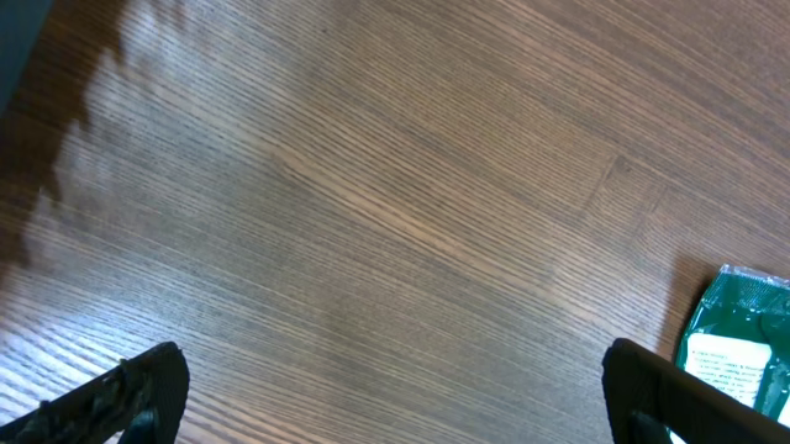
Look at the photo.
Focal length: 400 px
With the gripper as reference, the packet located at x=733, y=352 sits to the right.
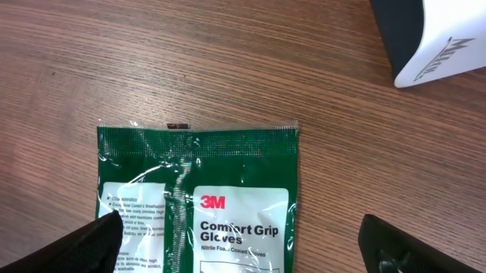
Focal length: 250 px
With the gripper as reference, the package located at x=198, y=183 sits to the left.
